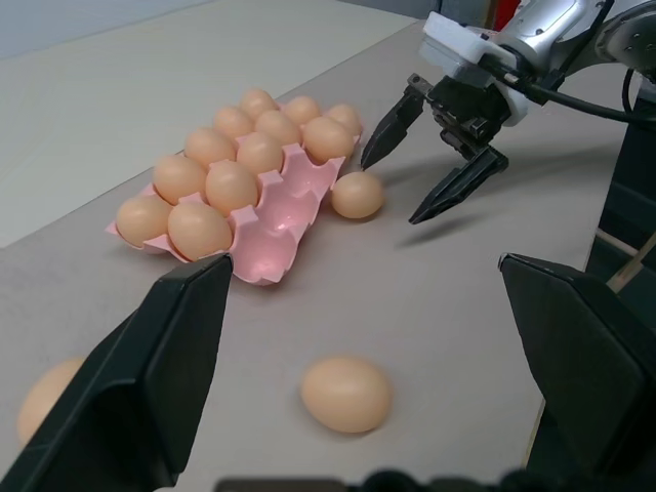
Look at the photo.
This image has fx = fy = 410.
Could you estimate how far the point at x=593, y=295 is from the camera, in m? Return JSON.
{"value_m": 0.073}
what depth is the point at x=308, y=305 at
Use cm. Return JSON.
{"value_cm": 26.7}
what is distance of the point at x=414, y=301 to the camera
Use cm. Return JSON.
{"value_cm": 27.0}
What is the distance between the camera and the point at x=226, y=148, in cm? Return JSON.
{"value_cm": 34.2}
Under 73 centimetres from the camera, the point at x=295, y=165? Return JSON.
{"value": true}
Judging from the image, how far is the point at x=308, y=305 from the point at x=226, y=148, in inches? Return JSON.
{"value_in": 6.4}
